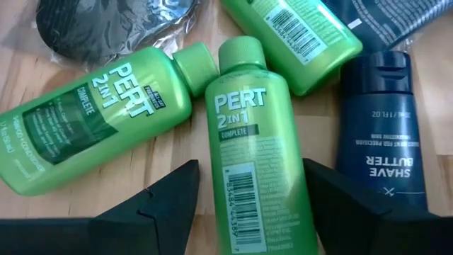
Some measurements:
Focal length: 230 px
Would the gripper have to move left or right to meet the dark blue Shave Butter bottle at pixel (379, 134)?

right

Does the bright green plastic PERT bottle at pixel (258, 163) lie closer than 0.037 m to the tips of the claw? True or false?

true

